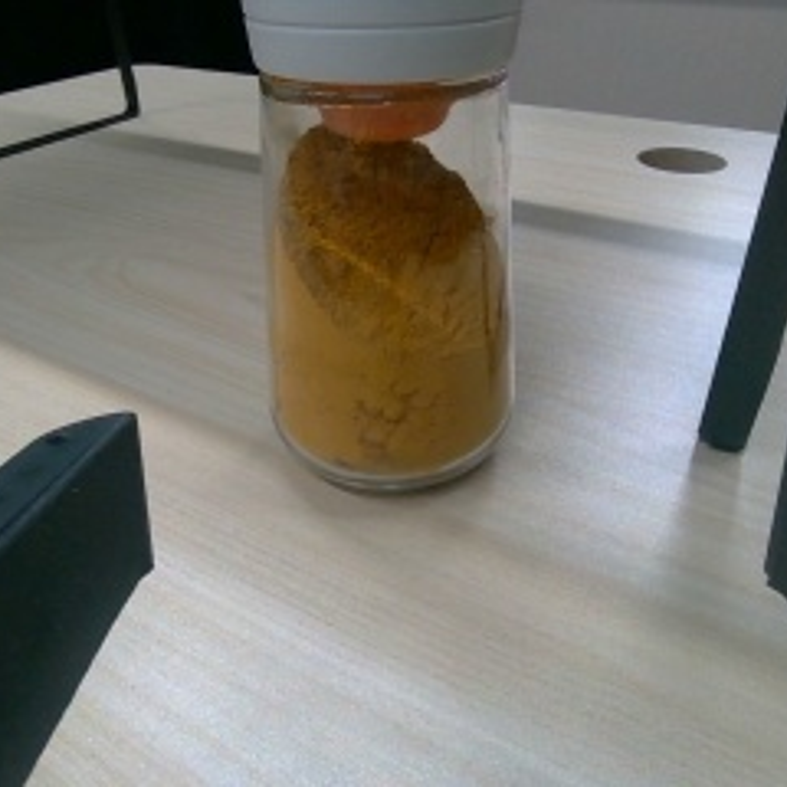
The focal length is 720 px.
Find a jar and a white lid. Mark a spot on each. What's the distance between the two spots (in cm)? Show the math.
Jar: at (382, 136), depth ~ 14.2 cm
White lid: at (352, 40), depth ~ 12.9 cm
Gap in the image plane ~ 1.4 cm
Depth gap = 14.2 - 12.9 = 1.3 cm
Straight-line distance = sqrt(gap in the image plane**2 + depth gap**2) = sqrt(1.4**2 + 1.3**2) = 1.9 cm
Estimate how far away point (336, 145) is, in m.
0.144
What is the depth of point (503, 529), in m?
0.171
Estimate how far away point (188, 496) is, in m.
0.183
